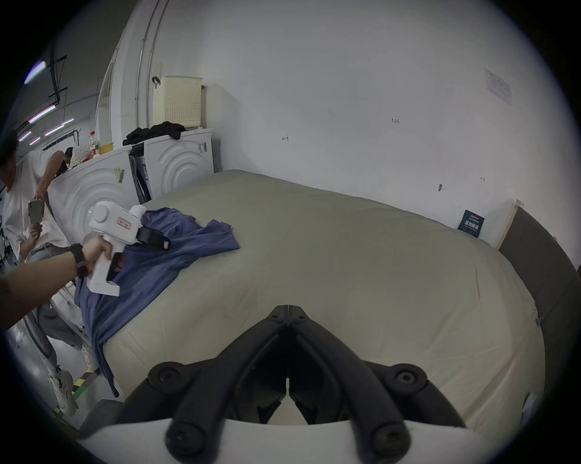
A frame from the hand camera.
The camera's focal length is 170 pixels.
What's the z-distance of the spot at pixel (382, 246) from the camera? (Unit: centimetres) Format: JSON
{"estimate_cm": 50.7}

Is the spot at pixel (197, 336) less than 50cm away from where the picture was taken? Format: JSON
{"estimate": true}

Compute the depth of the spot at pixel (224, 168) in camera coordinates. (Unit: centimetres) Format: JSON
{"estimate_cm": 137.5}

Check which of the spot at pixel (254, 148) and the spot at pixel (245, 284) is farther from the camera. Format: JSON
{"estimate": "spot at pixel (254, 148)"}

